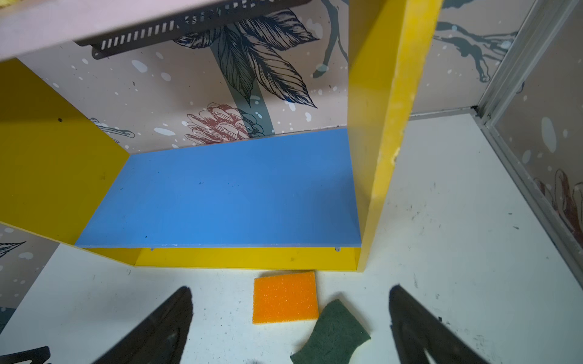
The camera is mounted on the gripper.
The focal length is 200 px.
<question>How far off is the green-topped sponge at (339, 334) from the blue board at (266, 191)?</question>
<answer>Approximately 234 mm</answer>
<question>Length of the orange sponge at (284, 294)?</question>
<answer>Approximately 112 mm</answer>
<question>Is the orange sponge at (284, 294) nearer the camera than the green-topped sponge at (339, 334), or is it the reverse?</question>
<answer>The green-topped sponge</answer>
